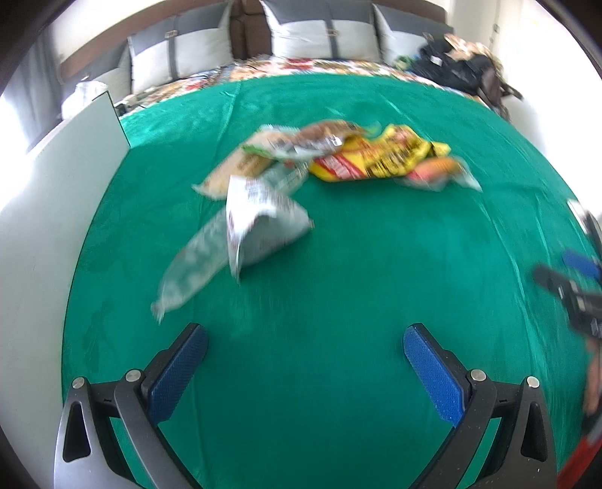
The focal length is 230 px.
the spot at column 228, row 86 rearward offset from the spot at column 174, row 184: 159 mm.
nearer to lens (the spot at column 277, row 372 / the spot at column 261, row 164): The spot at column 277, row 372.
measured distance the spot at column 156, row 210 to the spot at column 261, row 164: 95 mm.
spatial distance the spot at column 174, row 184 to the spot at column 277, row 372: 175 mm.
